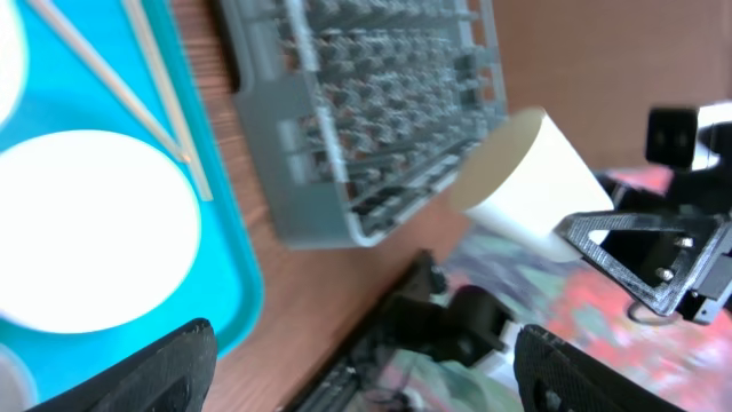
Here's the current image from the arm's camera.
sideways move needed to align with the teal tray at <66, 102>? Use m. No need to be exact. Answer in JSON. Count right as positive.
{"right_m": -0.20}
Quick one: in the hand's frame, is the teal tray up or down from the tool line, and how far? Use m. No need to be exact. Answer in JSON. Positive means down.
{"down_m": -0.03}
How far past the fingertips, in the pointing direction, is the teal tray? Use m. No need to be exact. Answer in JSON.
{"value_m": 0.18}
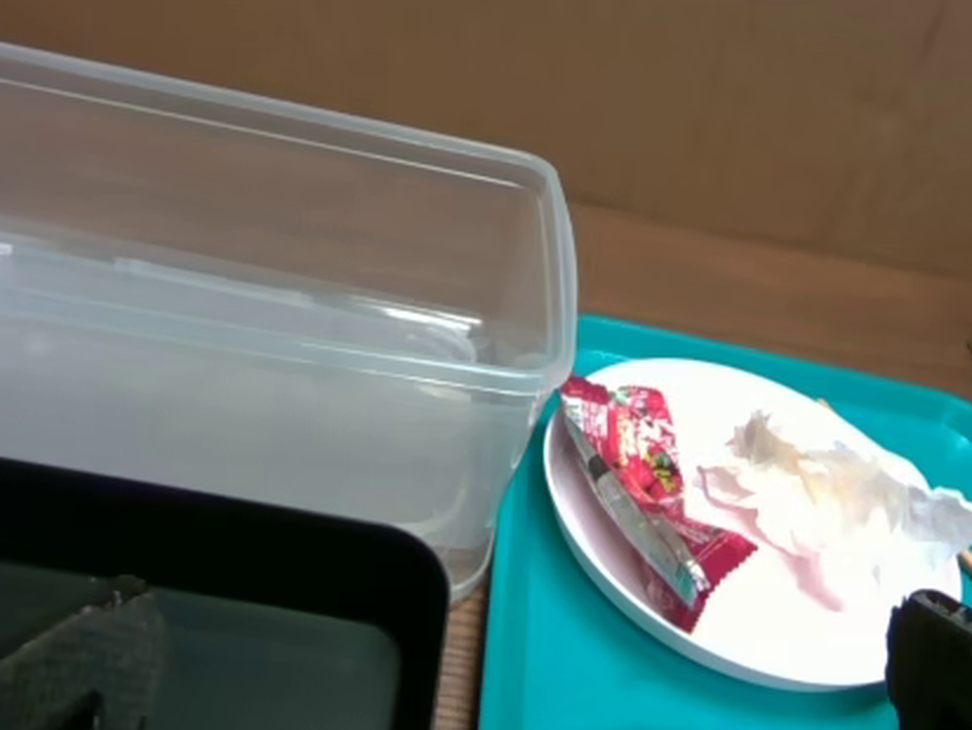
Quick one: in the hand's frame, is the teal tray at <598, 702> up or down from the tool line, and how far? Use m. No need to be exact. Answer in JSON. Use signs: + is down.
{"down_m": 0.15}
How far past the fingertips, in the pointing direction, is the teal tray? Use m. No need to be exact. Answer in JSON.
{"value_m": 0.11}
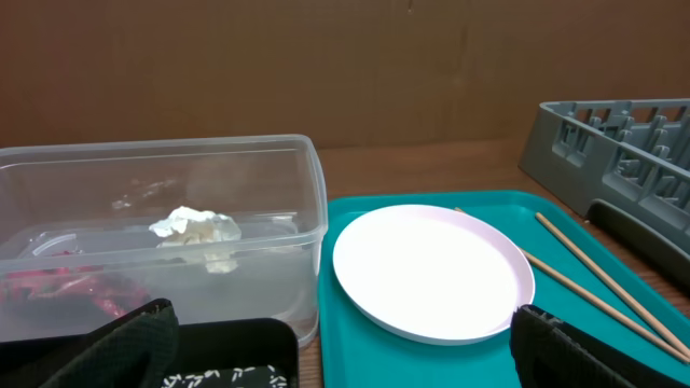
Quick one: in the hand's frame, is the teal tray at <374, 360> up or down from the tool line, and how far? Use m. No need to be exact. Answer in JSON. Count down as positive.
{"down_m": 0.16}
How far past the fingertips, in the pointing direction, is the teal tray? Use m. No need to be exact. Answer in JSON.
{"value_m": 0.11}
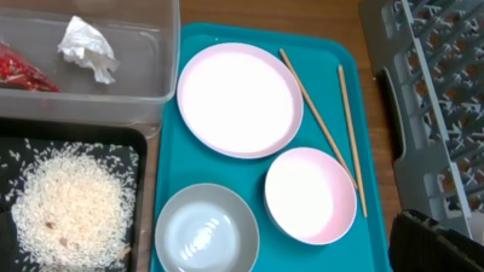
Quick one: in the hand's frame, is the bowl at <207, 233> up or down from the tool line, and how far? Use m. No need to be exact. Answer in JSON. Count down as positive.
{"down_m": 0.31}
How far past the fingertips, in the pointing direction, is the bowl at <207, 233>? Use m. No need to be exact. Answer in JSON.
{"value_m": 0.28}
